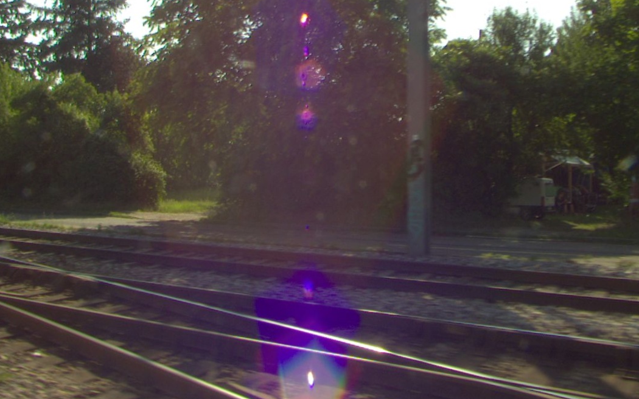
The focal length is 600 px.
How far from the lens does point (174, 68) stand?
709 inches

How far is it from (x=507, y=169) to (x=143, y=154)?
18655 mm

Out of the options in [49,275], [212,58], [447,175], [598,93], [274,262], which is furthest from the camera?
[447,175]

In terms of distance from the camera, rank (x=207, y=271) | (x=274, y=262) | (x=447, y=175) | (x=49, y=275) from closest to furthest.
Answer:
(x=49, y=275)
(x=207, y=271)
(x=274, y=262)
(x=447, y=175)

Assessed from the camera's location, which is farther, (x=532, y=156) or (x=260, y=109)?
(x=532, y=156)

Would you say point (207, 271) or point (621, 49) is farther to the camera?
point (621, 49)

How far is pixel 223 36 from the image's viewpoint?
18.8 m

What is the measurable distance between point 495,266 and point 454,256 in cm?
236

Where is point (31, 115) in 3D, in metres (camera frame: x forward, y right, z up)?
(28.35, -13.97, 3.89)

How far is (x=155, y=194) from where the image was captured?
28107mm

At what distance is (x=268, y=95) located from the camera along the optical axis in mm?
19155

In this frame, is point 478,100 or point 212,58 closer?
point 478,100

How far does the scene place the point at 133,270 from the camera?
9746mm

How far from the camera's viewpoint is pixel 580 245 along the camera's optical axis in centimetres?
1460

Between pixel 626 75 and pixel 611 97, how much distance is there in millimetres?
694

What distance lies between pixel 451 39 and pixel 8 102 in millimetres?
21827

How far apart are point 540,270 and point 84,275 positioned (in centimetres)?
692

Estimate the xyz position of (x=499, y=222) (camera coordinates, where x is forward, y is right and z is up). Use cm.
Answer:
(1910, 565, -70)

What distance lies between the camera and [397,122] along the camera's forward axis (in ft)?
56.8

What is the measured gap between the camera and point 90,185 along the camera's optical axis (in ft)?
88.2

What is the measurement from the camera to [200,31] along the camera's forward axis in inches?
694

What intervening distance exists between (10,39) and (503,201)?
47.6m

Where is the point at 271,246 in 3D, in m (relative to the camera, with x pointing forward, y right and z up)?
(13.01, -1.05, -0.98)
